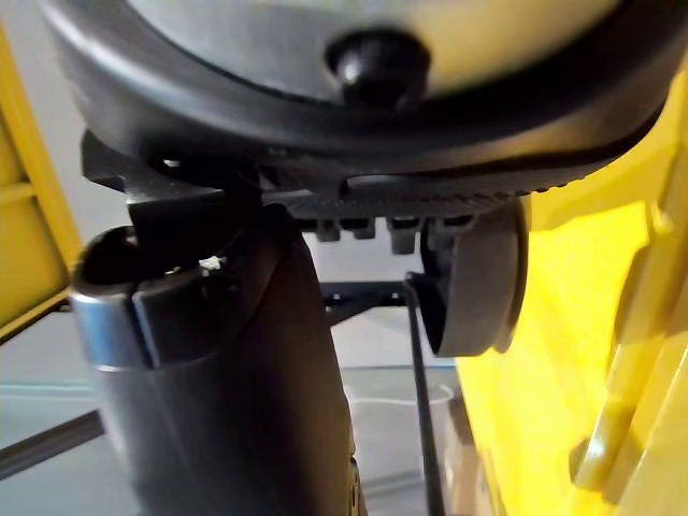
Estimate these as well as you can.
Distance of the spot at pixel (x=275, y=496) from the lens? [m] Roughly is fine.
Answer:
I'd estimate 0.06 m.
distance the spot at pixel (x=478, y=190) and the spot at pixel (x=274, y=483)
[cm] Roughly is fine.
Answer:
Looks like 7 cm.
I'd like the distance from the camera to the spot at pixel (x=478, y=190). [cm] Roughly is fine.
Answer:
Estimated at 7 cm.
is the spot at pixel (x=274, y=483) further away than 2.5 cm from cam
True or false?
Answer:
true
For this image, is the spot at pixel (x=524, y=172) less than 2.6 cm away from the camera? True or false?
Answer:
false
